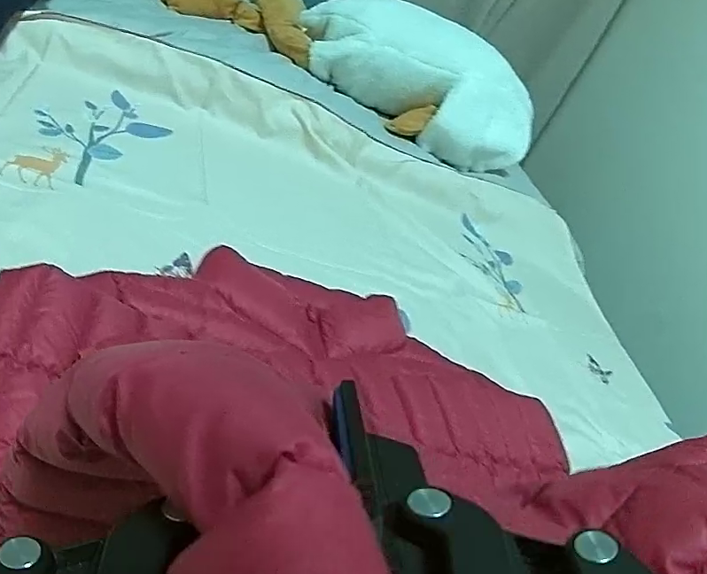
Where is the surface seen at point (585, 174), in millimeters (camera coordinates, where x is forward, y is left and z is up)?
(1539, -707, 332)

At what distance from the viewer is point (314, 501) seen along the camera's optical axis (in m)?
0.073

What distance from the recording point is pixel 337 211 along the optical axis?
0.699 meters

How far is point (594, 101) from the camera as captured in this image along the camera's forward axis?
1.551 metres

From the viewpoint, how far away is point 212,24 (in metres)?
0.861

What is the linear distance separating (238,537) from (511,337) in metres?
0.658

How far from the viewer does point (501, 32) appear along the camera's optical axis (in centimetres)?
148.9

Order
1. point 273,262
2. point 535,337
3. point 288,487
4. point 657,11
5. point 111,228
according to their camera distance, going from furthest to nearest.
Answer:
point 657,11 → point 535,337 → point 273,262 → point 111,228 → point 288,487

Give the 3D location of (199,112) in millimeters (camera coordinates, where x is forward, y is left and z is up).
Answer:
(690, 204, 235)

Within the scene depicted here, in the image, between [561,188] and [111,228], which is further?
[561,188]

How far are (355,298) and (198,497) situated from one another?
0.414 meters

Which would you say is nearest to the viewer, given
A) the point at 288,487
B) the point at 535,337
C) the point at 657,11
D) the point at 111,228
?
the point at 288,487

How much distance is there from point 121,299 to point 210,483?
11.00 inches

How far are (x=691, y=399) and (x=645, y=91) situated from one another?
885 millimetres

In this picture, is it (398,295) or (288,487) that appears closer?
(288,487)

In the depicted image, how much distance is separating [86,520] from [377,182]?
76.1 cm

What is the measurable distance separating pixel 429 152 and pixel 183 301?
2.200ft

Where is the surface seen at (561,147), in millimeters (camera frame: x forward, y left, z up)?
(1641, -675, 441)

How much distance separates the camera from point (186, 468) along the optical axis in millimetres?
82

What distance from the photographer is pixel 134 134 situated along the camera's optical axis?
57.8 centimetres

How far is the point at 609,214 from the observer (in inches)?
56.37

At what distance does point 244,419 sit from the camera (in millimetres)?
87

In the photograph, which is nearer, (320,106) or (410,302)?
(410,302)
